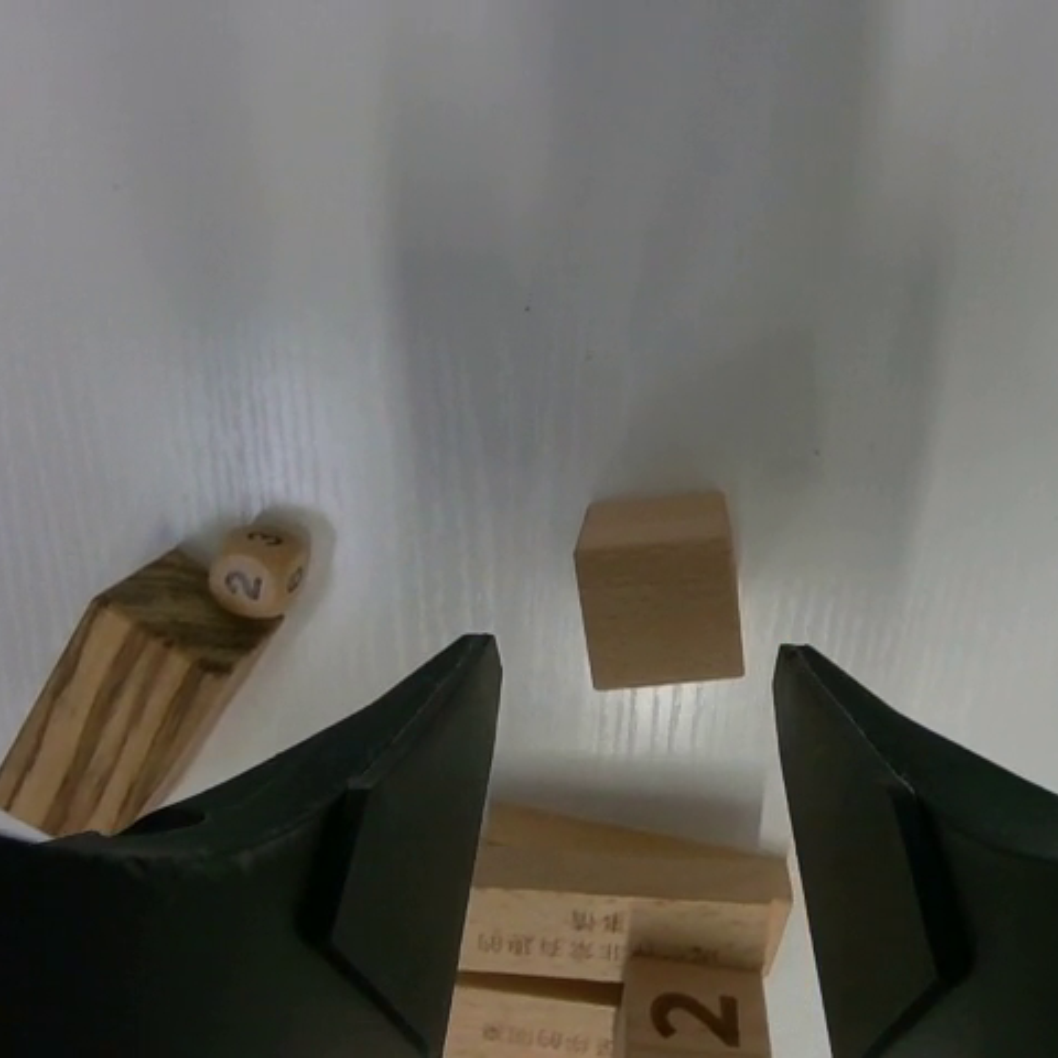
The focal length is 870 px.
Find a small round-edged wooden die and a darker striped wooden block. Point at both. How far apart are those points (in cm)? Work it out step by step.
Small round-edged wooden die: at (258, 571), depth: about 17.9 cm
Darker striped wooden block: at (155, 660), depth: about 17.1 cm
Offset in the image plane: about 2.4 cm
Depth offset = 17.9 - 17.1 = 0.8 cm
Straight-line distance = sqrt(offset in the image plane^2 + depth offset^2) = sqrt(2.4^2 + 0.8^2) = 2.5 cm
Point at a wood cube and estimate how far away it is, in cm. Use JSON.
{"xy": [655, 560], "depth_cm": 16.0}
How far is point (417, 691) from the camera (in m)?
0.12
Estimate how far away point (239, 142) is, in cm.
16.5
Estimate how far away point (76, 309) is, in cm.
17.6
